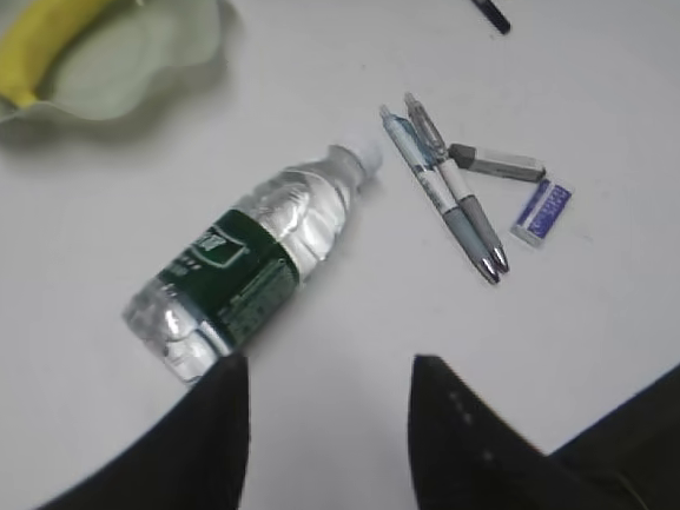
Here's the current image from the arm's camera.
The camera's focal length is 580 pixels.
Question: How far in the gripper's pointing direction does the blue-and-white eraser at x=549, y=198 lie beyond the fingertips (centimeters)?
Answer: 27.6 cm.

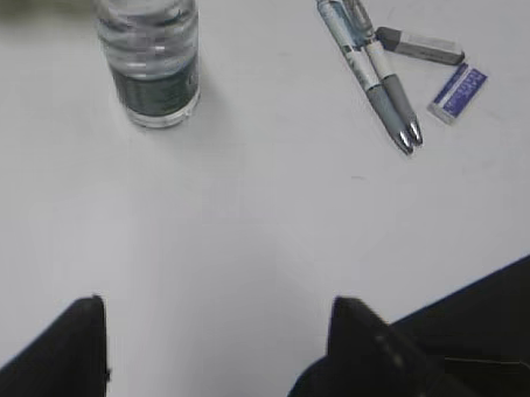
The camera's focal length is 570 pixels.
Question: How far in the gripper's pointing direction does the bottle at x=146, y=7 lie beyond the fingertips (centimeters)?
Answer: 19.7 cm.

